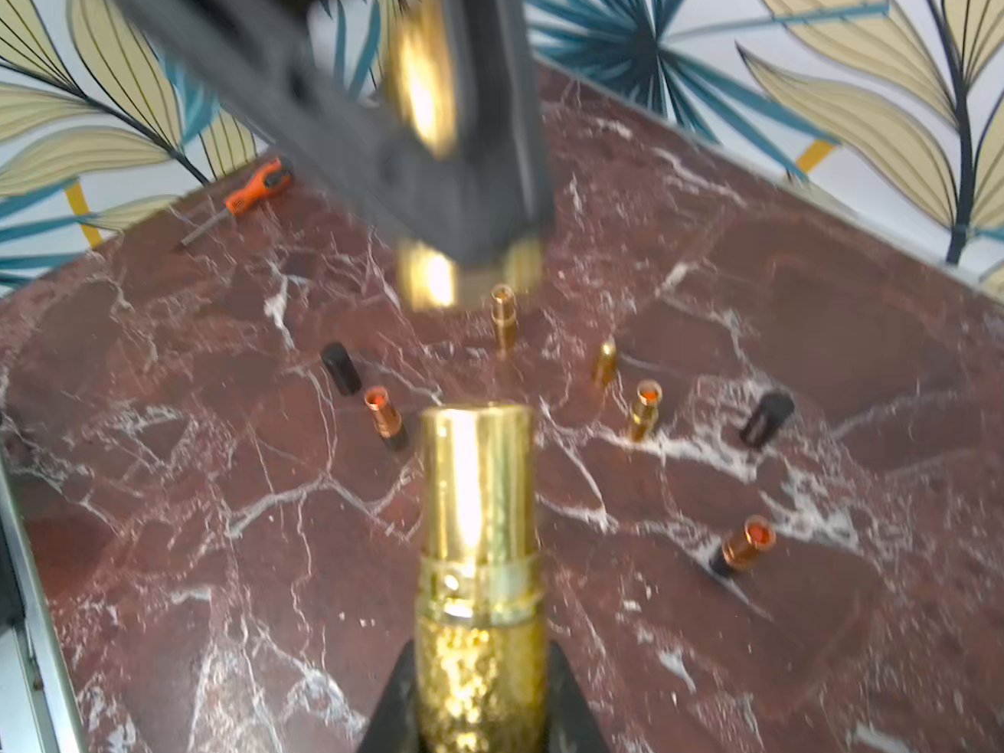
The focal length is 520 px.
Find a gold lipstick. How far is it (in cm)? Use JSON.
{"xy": [482, 654], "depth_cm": 7.0}
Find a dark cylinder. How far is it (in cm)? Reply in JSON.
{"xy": [338, 364], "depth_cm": 40.7}
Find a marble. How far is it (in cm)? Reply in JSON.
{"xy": [956, 667], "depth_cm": 30.3}
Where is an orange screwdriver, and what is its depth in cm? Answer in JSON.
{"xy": [272, 178], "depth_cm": 58.0}
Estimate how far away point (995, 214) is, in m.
0.432
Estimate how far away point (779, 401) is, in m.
0.352
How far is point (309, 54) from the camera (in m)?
0.064
